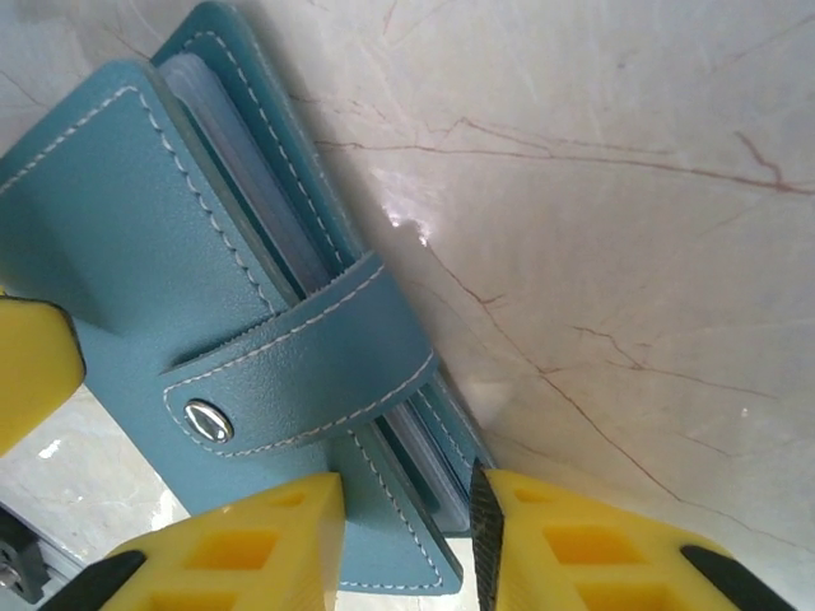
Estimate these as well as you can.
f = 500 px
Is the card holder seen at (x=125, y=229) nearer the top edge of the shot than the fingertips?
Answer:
Yes.
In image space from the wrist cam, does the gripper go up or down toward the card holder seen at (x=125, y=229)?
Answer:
Move up in the image.
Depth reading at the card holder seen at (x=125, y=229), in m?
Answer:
The card holder seen at (x=125, y=229) sits about 0.076 metres away.
